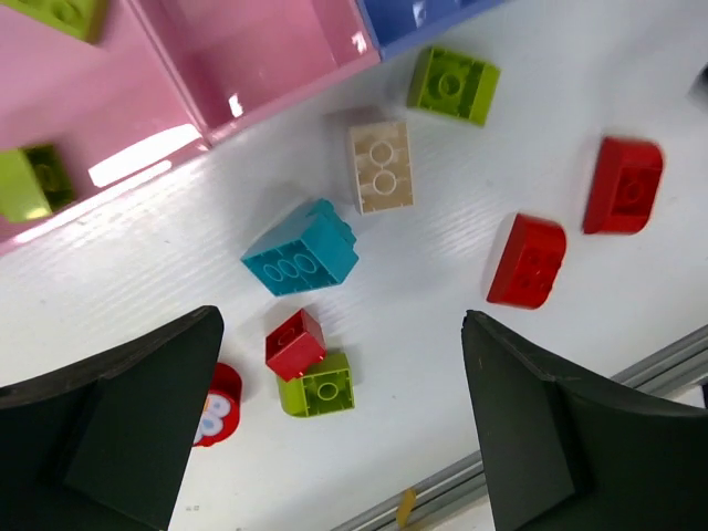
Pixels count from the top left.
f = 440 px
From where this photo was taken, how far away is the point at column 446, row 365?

~0.312 metres

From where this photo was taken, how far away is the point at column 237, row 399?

~0.264 metres

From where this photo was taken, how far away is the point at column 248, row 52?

~0.222 metres

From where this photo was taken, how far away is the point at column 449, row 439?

~0.336 metres

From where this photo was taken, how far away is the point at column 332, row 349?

~0.290 metres

